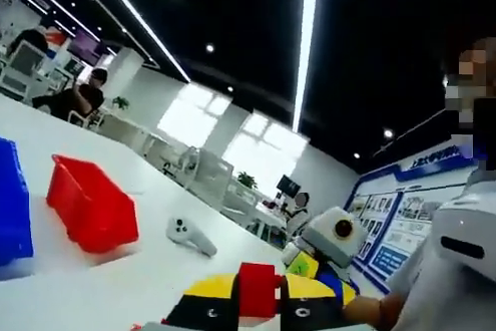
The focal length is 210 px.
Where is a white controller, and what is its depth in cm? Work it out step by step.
Position in the image: (189, 234)
Endpoints: (167, 224), (213, 243)
Span in the image = √((213 - 167)² + (243 - 224)²) = 50 px
Actual span ≈ 11.9 cm
Depth = focal length · actual span / span in the image = 210 · 11.9 / 50 = 50.0 cm
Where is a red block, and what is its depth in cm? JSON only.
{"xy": [258, 287], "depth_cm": 10.4}
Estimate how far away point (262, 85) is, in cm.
410.2
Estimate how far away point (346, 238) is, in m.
0.249
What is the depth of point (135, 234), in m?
0.310
